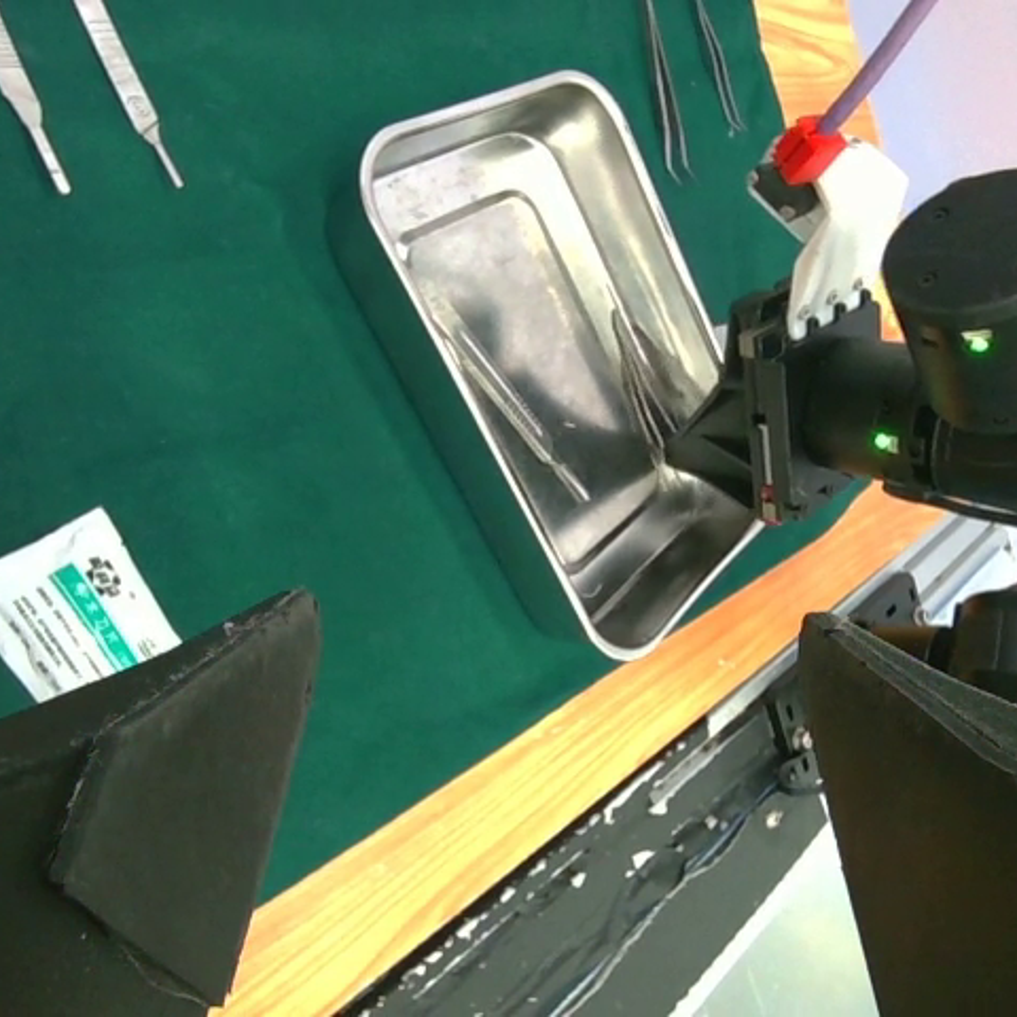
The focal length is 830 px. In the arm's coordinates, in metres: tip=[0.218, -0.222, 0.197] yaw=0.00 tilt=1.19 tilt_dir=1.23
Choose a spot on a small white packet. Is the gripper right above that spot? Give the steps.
Small white packet: at (66, 609)
Going straight down, the gripper lands at: (212, 638)
Error right in the image: about -0.047 m
Error up in the image: about 0.007 m
Image right, in the arm's axes = (cos(yaw), sin(yaw)) = (cos(0.00), sin(0.00)) = (1.000, 0.000)
Image up, in the arm's axes = (-sin(yaw), cos(yaw)) = (0.000, 1.000)
Move = error right * image right + error up * image up = -0.047 * (1.000, 0.000) + 0.007 * (0.000, 1.000) = (-0.047, 0.007) m
Goal = tip + move = (0.218, -0.222) + (-0.047, 0.007) = (0.171, -0.215) m
Length of the move = sqrt((-0.047)^2 + 0.007^2) = 0.048 m
Lined up (within 0.02 m)? 0.048 >= 0.02, so no
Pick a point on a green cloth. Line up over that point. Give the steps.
Green cloth: at (151, 350)
Going straight down, the gripper lands at: (212, 638)
Error right in the image: about -0.033 m
Error up in the image: about 0.096 m
Image right, in the arm's axes = (cos(yaw), sin(yaw)) = (cos(0.00), sin(0.00)) = (1.000, 0.000)
Image up, in the arm's axes = (-sin(yaw), cos(yaw)) = (0.000, 1.000)
Move = error right * image right + error up * image up = -0.033 * (1.000, 0.000) + 0.096 * (0.000, 1.000) = (-0.033, 0.096) m
Goal = tip + move = (0.218, -0.222) + (-0.033, 0.096) = (0.185, -0.126) m
Length of the move = sqrt((-0.033)^2 + 0.096^2) = 0.102 m
Lined up before moving (within 0.02 m)? 0.102 >= 0.02, so no
